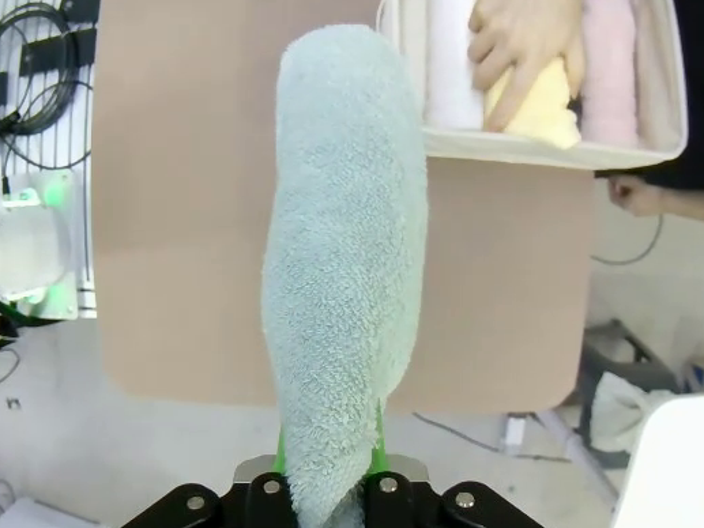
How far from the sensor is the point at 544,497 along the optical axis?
1543 mm

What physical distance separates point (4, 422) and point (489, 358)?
6.263ft

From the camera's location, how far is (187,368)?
565 mm

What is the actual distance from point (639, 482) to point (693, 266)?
116.5 centimetres

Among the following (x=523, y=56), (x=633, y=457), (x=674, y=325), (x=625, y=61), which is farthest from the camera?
(x=674, y=325)

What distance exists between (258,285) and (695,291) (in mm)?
1570

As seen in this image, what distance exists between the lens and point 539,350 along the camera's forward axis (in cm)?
55.3

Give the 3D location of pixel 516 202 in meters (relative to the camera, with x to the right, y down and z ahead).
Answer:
(0.185, -0.071, 0.531)

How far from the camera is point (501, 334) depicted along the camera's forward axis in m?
0.551

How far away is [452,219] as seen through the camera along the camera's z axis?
1.756ft

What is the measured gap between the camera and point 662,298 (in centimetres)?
143.0

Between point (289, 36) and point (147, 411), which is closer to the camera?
point (289, 36)

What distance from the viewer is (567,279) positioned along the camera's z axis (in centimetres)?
54.1

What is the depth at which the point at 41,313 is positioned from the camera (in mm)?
690

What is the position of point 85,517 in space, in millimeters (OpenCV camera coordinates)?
(-1069, 1015, 1593)

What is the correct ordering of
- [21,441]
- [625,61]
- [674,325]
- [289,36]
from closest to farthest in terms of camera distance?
1. [625,61]
2. [289,36]
3. [674,325]
4. [21,441]

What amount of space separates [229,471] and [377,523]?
1647 millimetres

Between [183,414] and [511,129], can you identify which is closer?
[511,129]

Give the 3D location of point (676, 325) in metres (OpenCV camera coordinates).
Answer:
(1.124, 0.193, 1.440)

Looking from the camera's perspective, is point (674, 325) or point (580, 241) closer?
point (580, 241)

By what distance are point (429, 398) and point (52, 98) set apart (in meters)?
0.718

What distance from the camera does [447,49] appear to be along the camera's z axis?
17.63 inches

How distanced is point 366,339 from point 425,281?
0.433 m
